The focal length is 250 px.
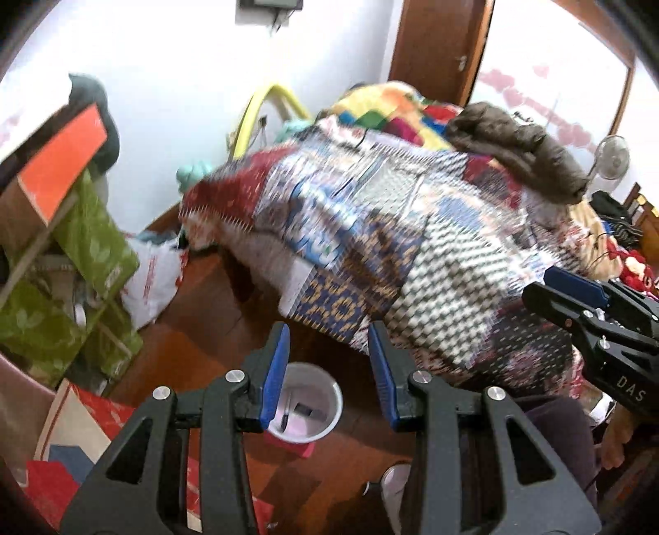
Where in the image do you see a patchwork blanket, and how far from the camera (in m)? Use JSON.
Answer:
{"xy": [412, 230], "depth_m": 0.446}

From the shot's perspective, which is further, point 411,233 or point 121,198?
point 121,198

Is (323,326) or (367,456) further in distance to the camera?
(367,456)

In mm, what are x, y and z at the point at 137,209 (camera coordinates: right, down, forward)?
(-810, -237, 821)

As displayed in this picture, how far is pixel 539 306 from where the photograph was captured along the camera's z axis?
0.150 metres

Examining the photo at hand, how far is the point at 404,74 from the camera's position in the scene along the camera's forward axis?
7.281 ft

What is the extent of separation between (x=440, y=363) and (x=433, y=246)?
218mm

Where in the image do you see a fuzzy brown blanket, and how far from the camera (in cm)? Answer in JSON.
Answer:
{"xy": [514, 144], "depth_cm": 57.5}

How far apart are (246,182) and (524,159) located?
79.2 centimetres

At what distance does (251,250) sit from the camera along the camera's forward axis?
1.652 feet

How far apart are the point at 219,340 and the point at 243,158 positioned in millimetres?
558

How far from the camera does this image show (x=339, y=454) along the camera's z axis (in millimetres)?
560

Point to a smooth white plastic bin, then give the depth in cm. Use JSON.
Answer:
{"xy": [325, 395], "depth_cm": 59.3}

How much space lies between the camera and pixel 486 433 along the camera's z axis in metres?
0.050

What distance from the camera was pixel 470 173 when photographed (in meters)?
0.658

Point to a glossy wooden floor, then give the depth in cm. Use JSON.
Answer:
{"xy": [197, 329], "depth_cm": 74.4}

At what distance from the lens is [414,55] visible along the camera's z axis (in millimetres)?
1990

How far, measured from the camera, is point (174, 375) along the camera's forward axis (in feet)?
2.068

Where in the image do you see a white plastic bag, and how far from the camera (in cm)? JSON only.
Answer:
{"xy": [152, 280], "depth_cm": 69.0}

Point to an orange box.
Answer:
(61, 164)

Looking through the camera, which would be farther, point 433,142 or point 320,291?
point 433,142

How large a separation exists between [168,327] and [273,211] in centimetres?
62.4

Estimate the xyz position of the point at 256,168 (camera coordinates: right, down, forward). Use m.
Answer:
(-0.142, -0.189, 0.453)
